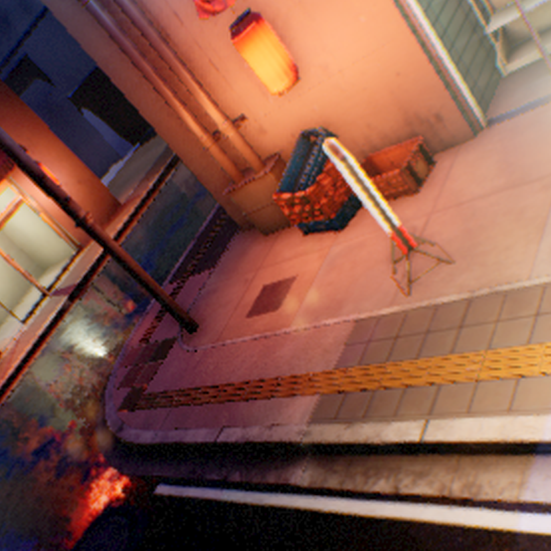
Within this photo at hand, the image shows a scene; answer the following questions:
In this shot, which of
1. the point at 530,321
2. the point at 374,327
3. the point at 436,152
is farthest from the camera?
the point at 436,152

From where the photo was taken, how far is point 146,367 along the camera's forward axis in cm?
1007

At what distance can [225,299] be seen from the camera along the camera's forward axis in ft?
32.8

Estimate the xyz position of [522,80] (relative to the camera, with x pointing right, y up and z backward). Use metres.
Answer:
(3.08, 2.40, -8.92)

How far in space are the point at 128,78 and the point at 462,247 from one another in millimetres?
5902

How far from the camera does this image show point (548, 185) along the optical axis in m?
6.87

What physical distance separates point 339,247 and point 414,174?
130 cm

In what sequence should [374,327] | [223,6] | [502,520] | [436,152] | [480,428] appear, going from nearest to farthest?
1. [502,520]
2. [480,428]
3. [374,327]
4. [223,6]
5. [436,152]

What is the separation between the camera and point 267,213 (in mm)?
10369

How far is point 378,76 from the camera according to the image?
848cm

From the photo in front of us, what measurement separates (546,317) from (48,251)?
18.3 metres

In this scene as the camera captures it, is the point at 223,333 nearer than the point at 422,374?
No

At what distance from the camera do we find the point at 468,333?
5.95 m

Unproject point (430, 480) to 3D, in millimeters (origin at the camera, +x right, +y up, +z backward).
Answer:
(1257, -1702, -5191)

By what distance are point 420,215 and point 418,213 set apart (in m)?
0.07

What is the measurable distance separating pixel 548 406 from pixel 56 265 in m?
18.9

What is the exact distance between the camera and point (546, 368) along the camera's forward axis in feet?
16.7

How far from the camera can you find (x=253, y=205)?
1036 centimetres

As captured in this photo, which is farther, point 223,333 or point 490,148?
point 223,333

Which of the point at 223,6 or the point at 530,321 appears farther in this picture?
the point at 223,6

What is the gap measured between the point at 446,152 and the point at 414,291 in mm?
2645

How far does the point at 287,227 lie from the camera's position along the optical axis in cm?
1042

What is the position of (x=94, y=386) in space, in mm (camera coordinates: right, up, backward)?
(-3434, -2128, -11554)
